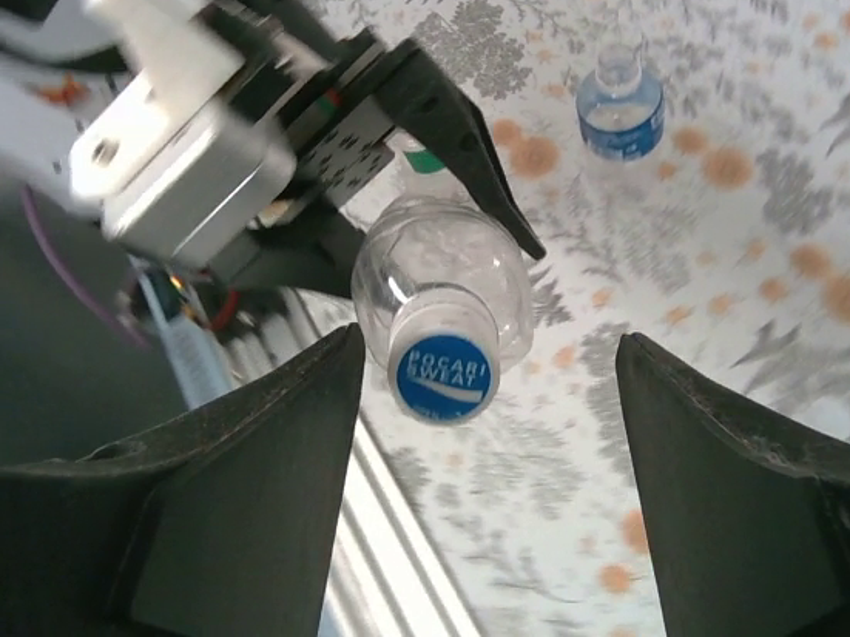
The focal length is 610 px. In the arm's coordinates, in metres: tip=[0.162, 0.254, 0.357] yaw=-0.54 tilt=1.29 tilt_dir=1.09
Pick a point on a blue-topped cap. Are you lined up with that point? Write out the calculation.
Blue-topped cap: at (445, 370)
Where the gripper would land if it went straight down: (495, 351)
Error right in the image ≈ -0.014 m
Error up in the image ≈ -0.005 m
Image right, in the arm's axes = (cos(yaw), sin(yaw)) = (cos(-0.54), sin(-0.54)) = (0.858, -0.514)
Image up, in the arm's axes = (-sin(yaw), cos(yaw)) = (0.514, 0.858)
Move = error right × image right + error up × image up = -0.014 × (0.858, -0.514) + (-0.005) × (0.514, 0.858) = (-0.015, 0.003) m
Target = tip + move = (0.162, 0.254) + (-0.015, 0.003) = (0.147, 0.257) m
Length of the move = √((-0.015)² + 0.003²) = 0.015 m
Lined up (within 0.02 m)? 0.015 < 0.02, so yes
